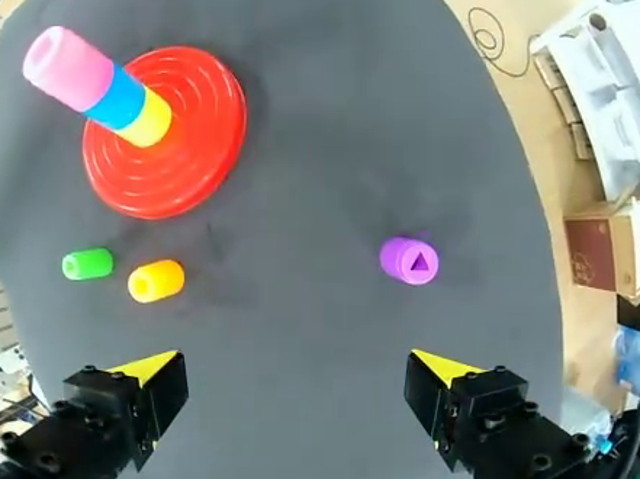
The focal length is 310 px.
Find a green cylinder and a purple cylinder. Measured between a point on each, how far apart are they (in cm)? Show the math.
Green cylinder: pixel (86, 264), depth ≈ 22.3 cm
Purple cylinder: pixel (408, 259), depth ≈ 21.2 cm
Difference across the image ≈ 27.0 cm
Depth difference = 22.3 - 21.2 = 1.1 cm
Distance = sqrt(difference across the image^2 + depth difference^2) = sqrt(27.0^2 + 1.1^2) = 27.0 cm
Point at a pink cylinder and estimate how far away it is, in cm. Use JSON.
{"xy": [73, 83], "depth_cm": 12.3}
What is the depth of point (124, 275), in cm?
26.8
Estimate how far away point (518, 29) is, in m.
0.937
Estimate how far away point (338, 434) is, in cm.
27.6
